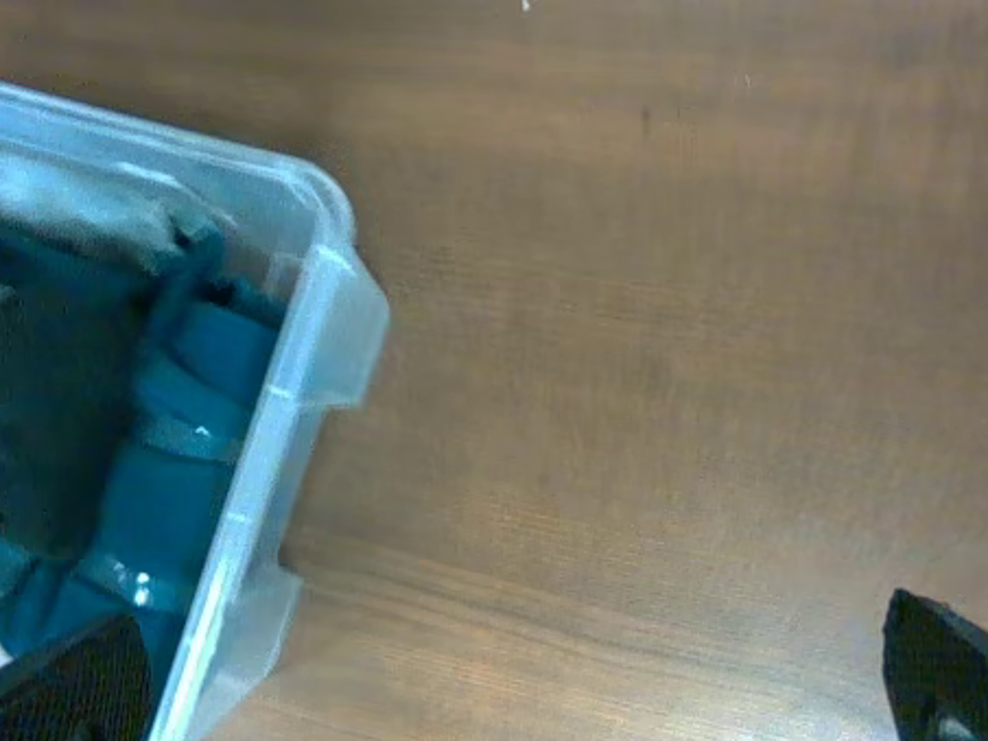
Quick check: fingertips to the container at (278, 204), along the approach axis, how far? Approx. 24.7 cm.
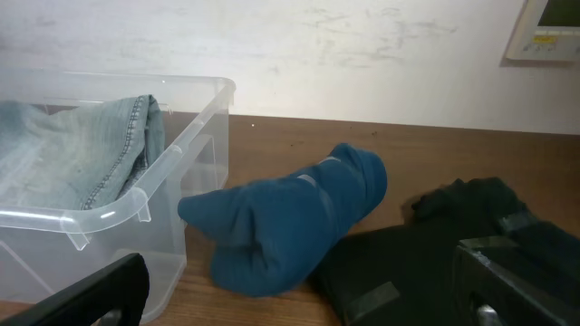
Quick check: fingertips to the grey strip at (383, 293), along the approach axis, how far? Approx. 8.4 cm.
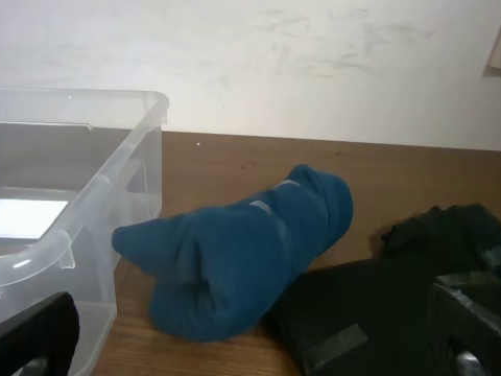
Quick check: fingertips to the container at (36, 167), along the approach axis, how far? Approx. 33.1 cm.
